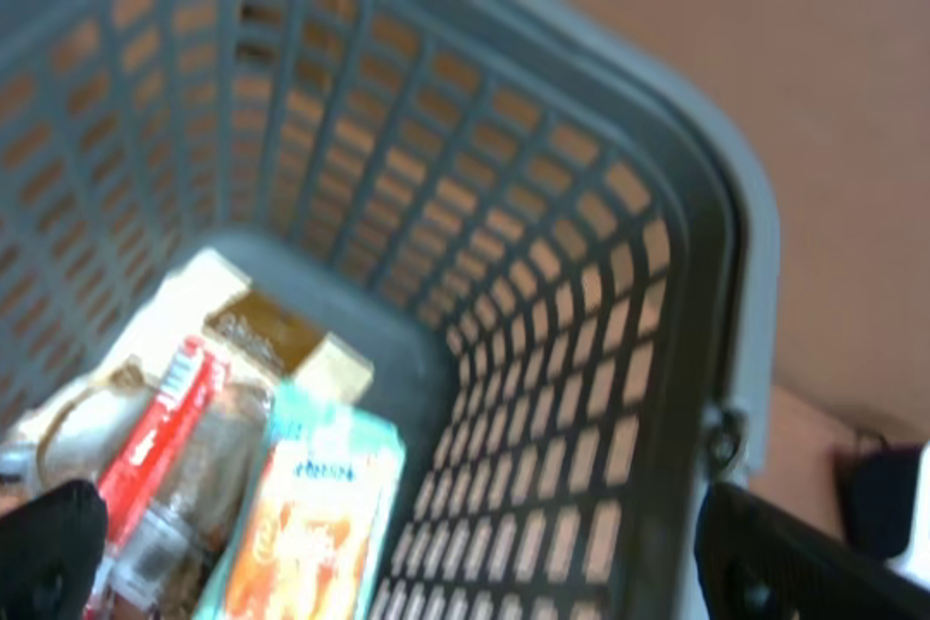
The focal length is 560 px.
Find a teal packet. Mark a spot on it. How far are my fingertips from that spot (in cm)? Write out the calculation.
Where the fingertips would meet: pixel (387, 509), depth ≈ 9.5 cm
Teal packet: pixel (293, 574), depth ≈ 23.1 cm
Forward = object depth − fingertip depth = 23.1 − 9.5 = 13.6 cm
Right of the fingertips ≈ -4.0 cm
Down from the fingertips ≈ 7.5 cm
Straight-line distance = √(forward² + right² + down²) = √(13.6² + (-4.0)² + 7.5²) = 16.0 cm
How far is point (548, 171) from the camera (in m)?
0.296
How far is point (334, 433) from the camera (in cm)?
26.6
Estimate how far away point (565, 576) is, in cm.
20.7
